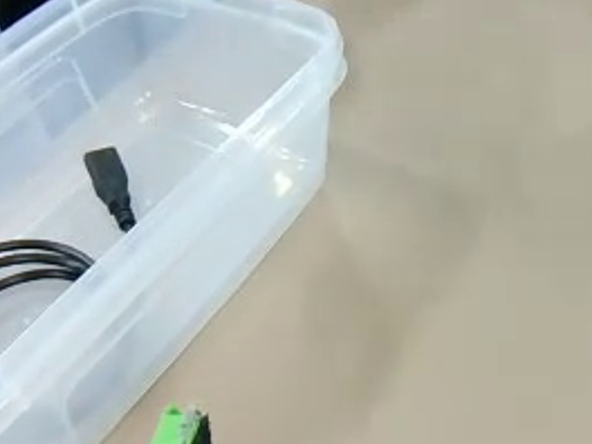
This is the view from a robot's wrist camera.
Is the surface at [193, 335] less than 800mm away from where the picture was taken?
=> yes
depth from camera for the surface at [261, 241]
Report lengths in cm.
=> approximately 47.7cm
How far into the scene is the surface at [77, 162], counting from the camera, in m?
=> approximately 0.558m
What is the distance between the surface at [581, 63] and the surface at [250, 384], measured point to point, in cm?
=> approximately 36.7cm
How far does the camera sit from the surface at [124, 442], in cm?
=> approximately 41.8cm
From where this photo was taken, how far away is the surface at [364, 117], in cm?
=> approximately 58.1cm
